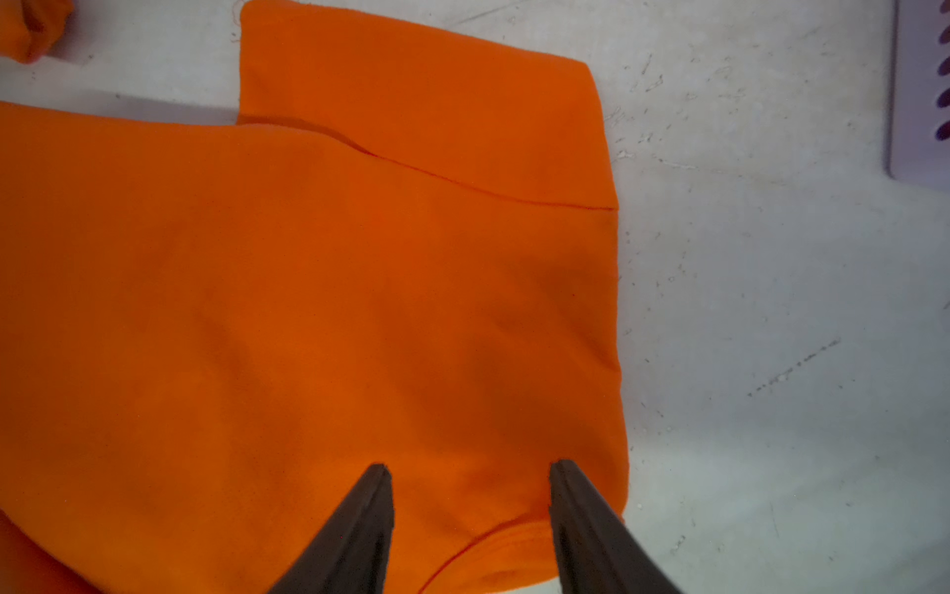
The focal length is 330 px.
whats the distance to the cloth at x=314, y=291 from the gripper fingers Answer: 4 in.
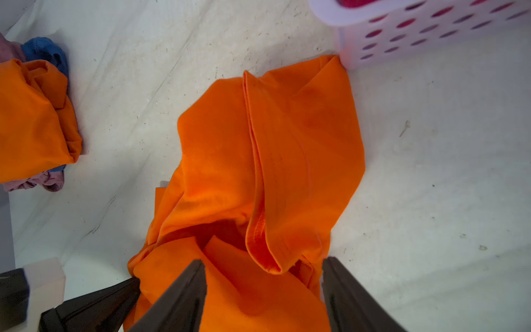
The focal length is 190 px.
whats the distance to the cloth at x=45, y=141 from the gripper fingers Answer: 16 in.
